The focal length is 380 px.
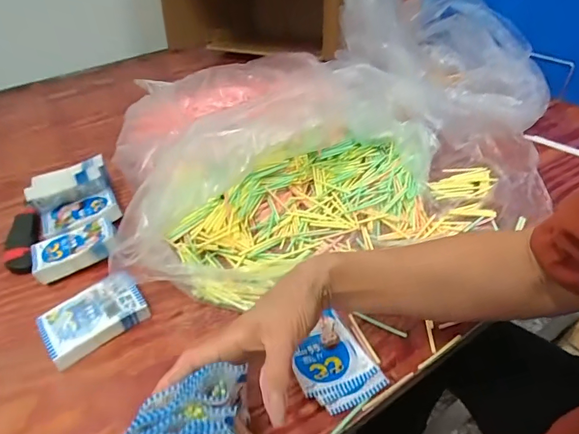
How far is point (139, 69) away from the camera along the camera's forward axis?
105.8 centimetres

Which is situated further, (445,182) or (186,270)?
(445,182)

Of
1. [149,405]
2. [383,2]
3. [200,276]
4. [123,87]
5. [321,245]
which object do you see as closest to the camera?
[149,405]

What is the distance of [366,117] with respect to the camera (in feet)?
2.000

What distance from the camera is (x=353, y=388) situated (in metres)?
0.368

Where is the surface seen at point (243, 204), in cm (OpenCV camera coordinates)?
(-6.8, -1.9, 56.6)

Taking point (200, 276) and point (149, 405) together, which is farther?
point (200, 276)

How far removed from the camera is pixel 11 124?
3.080 feet

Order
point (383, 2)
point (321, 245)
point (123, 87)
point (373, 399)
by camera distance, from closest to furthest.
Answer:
point (373, 399)
point (321, 245)
point (383, 2)
point (123, 87)

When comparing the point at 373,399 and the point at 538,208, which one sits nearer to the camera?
the point at 373,399

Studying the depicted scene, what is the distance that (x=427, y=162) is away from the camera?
58.7cm

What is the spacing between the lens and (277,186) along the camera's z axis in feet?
1.928

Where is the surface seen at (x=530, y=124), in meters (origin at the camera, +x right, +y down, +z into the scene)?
(0.424, -0.163, 0.689)

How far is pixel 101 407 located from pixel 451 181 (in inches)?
21.32

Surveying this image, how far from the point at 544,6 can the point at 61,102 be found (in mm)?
1110

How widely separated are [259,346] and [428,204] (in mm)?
343

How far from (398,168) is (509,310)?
30.1cm

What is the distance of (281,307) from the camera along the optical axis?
30.6cm

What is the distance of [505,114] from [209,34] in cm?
92.5

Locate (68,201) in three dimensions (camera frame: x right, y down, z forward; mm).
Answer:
(-336, -24, 579)

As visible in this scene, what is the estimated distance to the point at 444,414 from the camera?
710 millimetres

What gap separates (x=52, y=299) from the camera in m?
0.475

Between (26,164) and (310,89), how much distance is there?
628mm
